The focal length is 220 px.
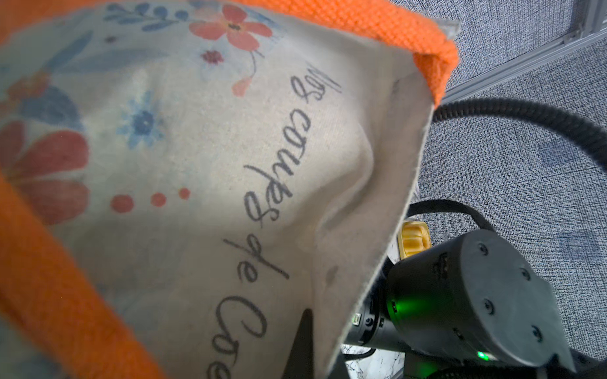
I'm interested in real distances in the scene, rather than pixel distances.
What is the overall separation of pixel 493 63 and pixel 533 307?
2.784 feet

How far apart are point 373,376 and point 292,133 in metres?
0.464

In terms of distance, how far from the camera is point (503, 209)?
2.062 feet

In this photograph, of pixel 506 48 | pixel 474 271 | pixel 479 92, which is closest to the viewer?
pixel 474 271

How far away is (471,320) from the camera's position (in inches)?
3.40

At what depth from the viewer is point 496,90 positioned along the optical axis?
0.683 m

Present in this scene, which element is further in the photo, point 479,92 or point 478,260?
point 479,92

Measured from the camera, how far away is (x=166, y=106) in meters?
0.082

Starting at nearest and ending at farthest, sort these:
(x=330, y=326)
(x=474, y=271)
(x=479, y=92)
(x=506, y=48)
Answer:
(x=330, y=326), (x=474, y=271), (x=506, y=48), (x=479, y=92)

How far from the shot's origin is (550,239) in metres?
0.551

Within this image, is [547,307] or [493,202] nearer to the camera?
[547,307]

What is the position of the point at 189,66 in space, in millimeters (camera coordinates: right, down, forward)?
(-42, -43, 85)

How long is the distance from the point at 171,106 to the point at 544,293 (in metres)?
0.173

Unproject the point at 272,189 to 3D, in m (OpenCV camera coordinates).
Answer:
(-0.013, 0.000, 0.093)

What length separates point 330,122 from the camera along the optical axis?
0.096 meters

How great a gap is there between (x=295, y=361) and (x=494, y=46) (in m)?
0.871

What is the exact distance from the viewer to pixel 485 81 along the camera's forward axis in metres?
0.693

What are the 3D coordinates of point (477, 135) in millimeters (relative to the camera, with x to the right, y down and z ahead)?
(566, -163, 699)

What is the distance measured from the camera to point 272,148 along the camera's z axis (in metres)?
0.092

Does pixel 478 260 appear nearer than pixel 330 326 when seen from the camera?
No

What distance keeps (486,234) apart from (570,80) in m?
0.843

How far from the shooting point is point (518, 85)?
646mm
